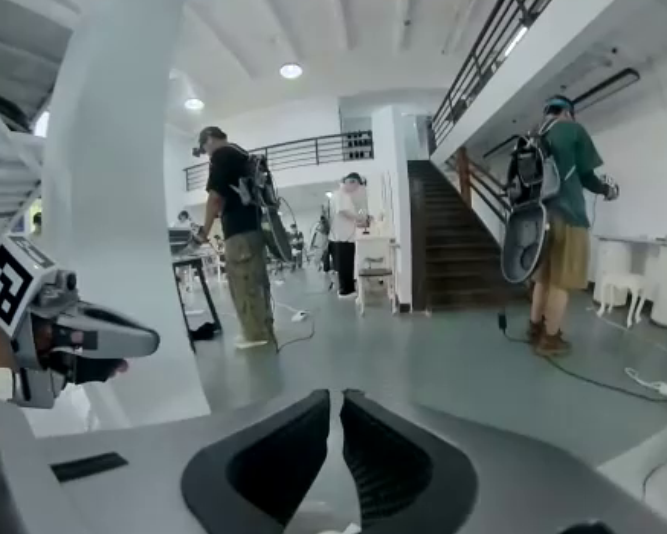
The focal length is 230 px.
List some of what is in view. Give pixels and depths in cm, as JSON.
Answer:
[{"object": "staircase", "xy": [457, 238], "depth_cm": 299.4}]

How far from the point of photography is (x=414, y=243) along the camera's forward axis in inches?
84.08

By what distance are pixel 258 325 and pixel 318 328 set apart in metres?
0.552

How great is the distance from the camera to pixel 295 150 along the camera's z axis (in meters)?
5.174

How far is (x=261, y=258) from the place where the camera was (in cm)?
168.7

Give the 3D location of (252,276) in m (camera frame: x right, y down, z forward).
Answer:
(-0.608, 0.073, 1.666)

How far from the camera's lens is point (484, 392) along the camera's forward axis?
977 mm

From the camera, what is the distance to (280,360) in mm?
1527

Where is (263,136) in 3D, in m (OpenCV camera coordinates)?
(-1.746, -3.255, 5.155)

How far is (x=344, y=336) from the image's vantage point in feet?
6.097

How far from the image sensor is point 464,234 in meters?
3.034

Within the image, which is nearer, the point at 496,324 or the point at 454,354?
the point at 454,354

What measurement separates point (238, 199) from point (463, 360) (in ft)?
6.193

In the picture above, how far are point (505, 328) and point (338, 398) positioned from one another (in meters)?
1.535

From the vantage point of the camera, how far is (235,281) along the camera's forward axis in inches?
65.19

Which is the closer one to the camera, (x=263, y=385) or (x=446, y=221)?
(x=263, y=385)

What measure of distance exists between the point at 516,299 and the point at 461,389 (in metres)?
1.805

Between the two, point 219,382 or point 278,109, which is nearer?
point 219,382
